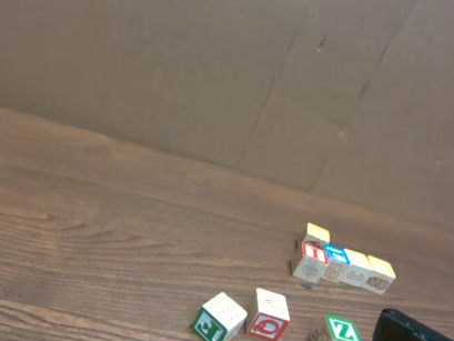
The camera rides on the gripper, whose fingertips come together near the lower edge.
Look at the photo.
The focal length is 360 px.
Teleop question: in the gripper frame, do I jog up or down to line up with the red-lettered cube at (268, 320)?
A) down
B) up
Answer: A
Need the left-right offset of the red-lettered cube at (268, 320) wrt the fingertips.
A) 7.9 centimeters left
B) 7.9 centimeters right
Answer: B
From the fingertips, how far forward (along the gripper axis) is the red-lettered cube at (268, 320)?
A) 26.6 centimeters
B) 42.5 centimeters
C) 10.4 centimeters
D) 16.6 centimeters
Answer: D
